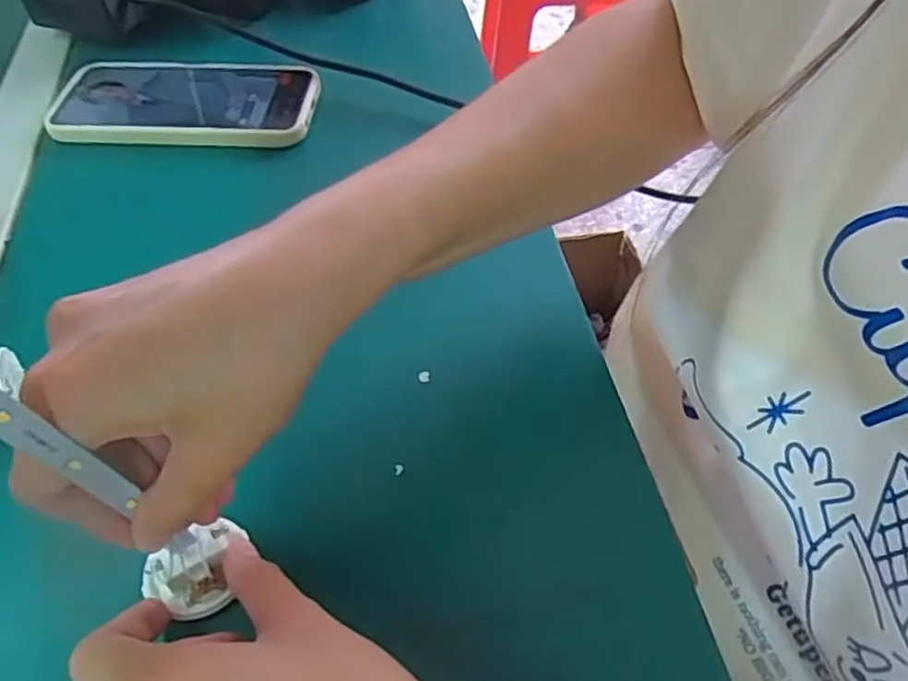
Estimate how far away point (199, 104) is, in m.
0.454
